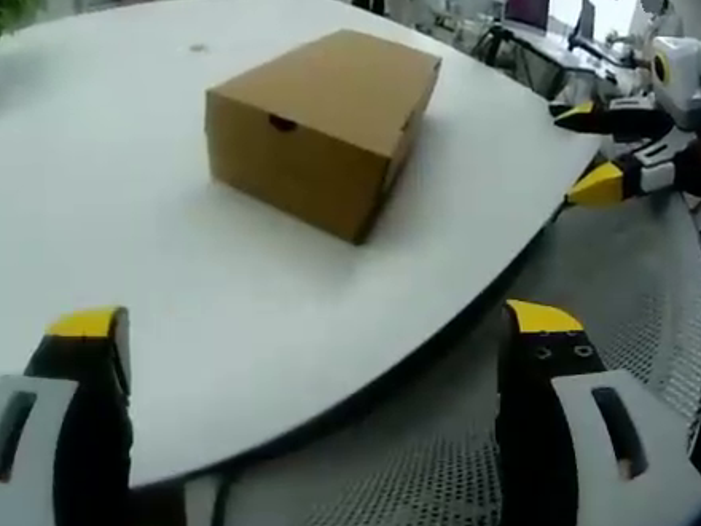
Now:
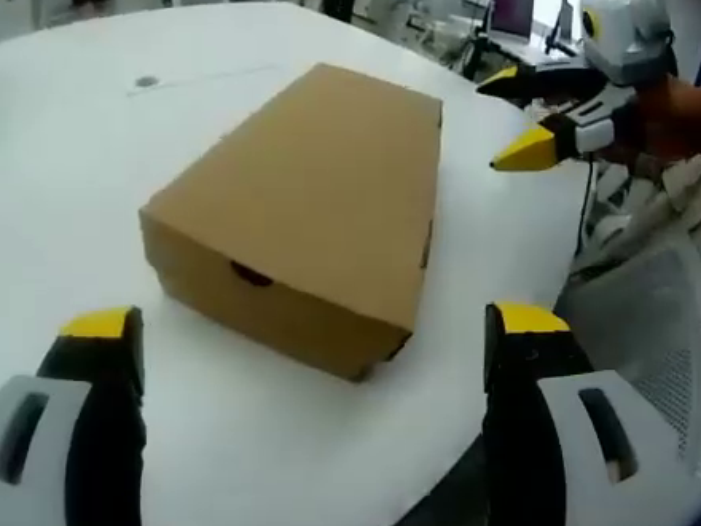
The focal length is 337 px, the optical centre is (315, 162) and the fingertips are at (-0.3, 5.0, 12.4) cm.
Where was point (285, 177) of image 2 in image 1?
[309, 81]
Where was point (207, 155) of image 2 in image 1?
[254, 69]
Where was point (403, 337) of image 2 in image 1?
[384, 169]
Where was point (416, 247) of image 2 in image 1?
[400, 121]
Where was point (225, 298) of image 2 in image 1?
[256, 160]
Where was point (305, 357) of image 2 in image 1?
[315, 221]
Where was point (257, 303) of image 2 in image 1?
[282, 156]
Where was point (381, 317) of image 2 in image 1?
[368, 149]
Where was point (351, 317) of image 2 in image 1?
[347, 151]
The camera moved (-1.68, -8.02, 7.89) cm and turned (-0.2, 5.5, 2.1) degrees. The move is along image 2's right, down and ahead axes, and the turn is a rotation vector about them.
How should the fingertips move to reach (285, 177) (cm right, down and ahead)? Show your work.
Same point in image 1: (309, 81)
Lens distortion: small
Corrected for the turn = (309, 81) rotated by (0.2, -5.5, -2.1) degrees = (273, 80)
Parallax in y = 80 − 177 = -97 px
Pixels from centre = 80 − 162 = -82 px
Depth = (focal length × move down − pixels from centre × move ahead) / parallax = (337 × (-8.02) − (-82) × 7.89) / (-97) = (-2702.74 − (-646.98)) / (-97) = -2055.76 / (-97) = 21.2 cm
Right of the camera = (x − centre x) × depth / focal length = (285 − 315) × 21.2 / 337 = -1.9 cm
Down from the camera = (y − centre y) × depth / focal length = (177 − 162) × 21.2 / 337 = 0.9 cm
Offset = (right, down, depth) − fingertips = (-1.9, 0.9, 21.2) − (-0.3, 5.0, 12.4) = (-1.6, -4.1, 8.8) cm
If I closed now, would that point be between the fingertips? no
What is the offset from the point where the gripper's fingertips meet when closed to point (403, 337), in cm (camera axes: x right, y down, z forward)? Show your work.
Same point in image 1: (384, 169)
Lens distortion: too large to triangulate
Depth by eye ≈ 14.0 cm
Right of the camera ≈ 4.2 cm
Down from the camera ≈ 8.3 cm
Offset = (right, down, depth) − fingertips = (4.2, 8.3, 14.0) − (-0.3, 5.0, 12.4) = (4.5, 3.3, 1.6) cm
If I closed now, would that point be between the fingertips? no
